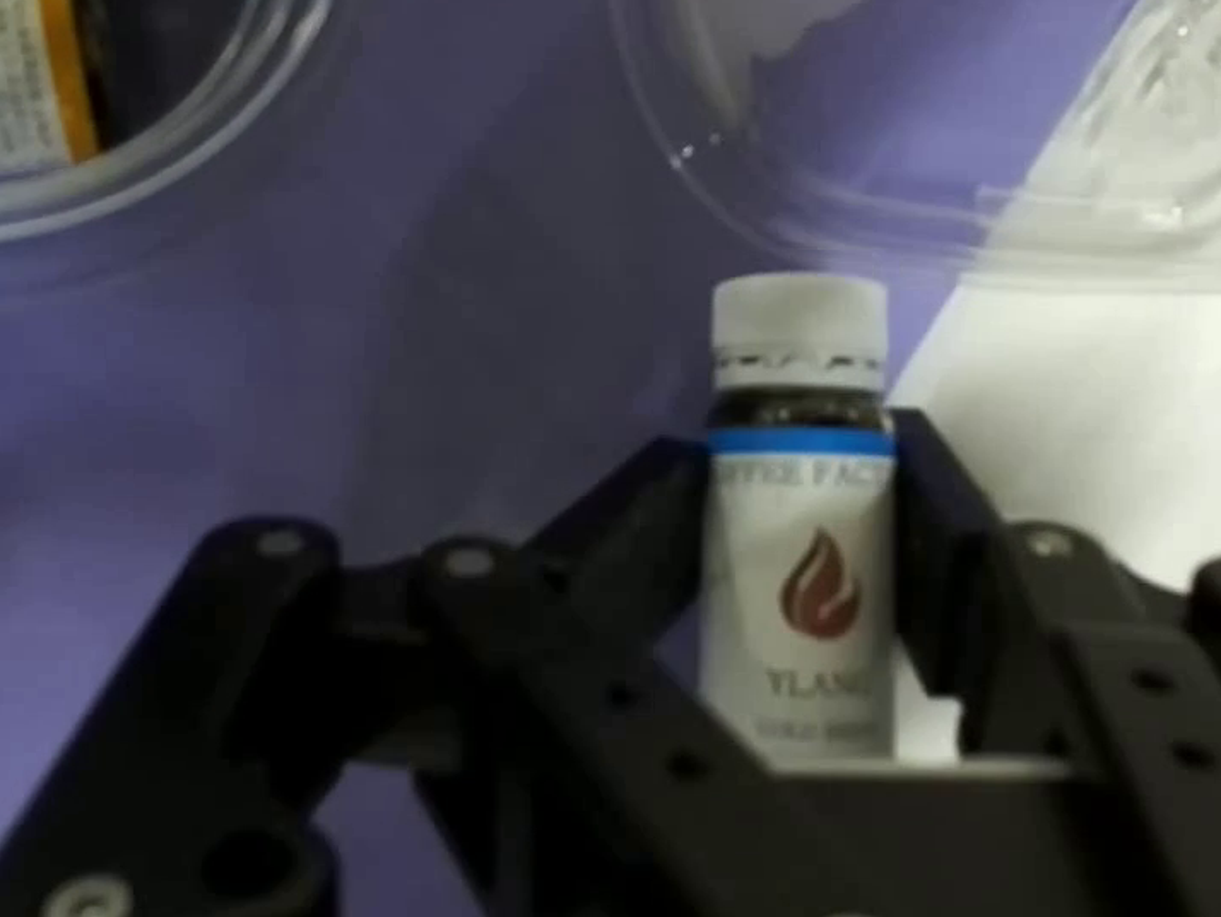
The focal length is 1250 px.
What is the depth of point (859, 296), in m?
0.155
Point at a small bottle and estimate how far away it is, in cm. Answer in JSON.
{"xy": [797, 514], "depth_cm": 14.7}
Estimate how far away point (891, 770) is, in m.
0.097
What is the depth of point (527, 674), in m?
0.101
